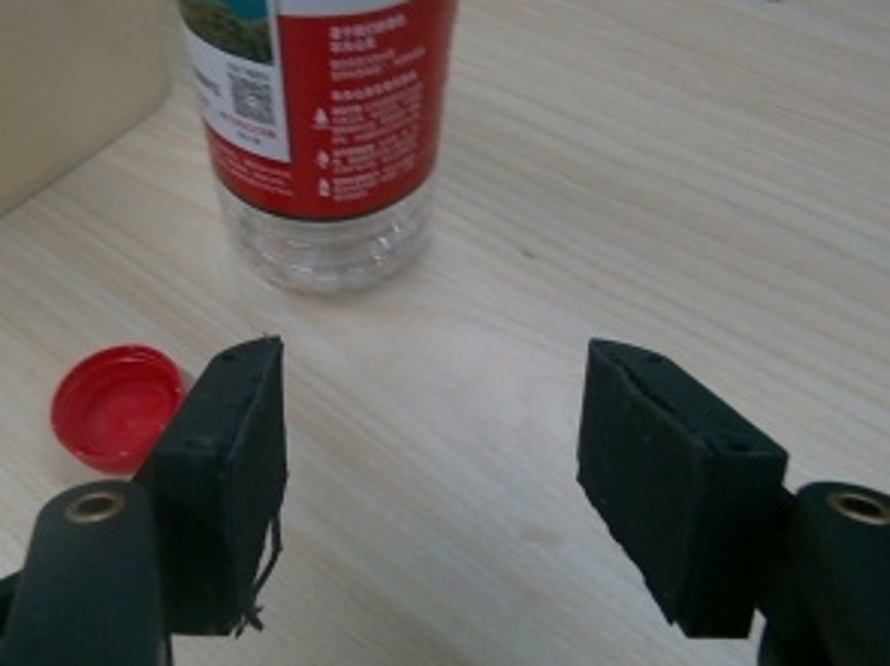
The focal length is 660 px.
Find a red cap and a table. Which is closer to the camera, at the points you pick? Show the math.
Red cap: pixel (113, 405), depth: about 17.2 cm
Table: pixel (707, 209), depth: about 21.6 cm
Comparison: 17.2 < 21.6
Closer: red cap
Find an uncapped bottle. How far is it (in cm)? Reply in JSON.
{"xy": [324, 119], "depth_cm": 13.9}
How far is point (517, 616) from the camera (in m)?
0.145
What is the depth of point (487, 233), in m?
0.209
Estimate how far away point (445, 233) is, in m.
0.209
